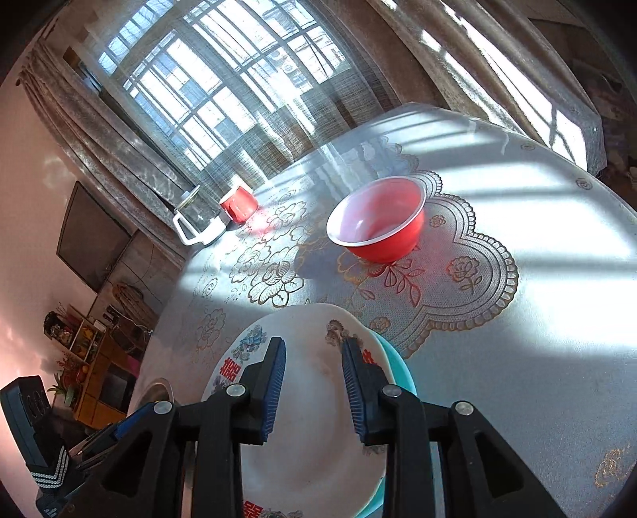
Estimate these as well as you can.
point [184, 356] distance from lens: 15.6 inches
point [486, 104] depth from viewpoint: 19.5 inches
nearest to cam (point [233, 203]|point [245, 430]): point [245, 430]
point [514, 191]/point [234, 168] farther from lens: point [234, 168]
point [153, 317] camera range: 68.3 inches
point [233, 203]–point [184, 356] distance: 16.0 inches
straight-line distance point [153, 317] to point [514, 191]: 88.5 inches
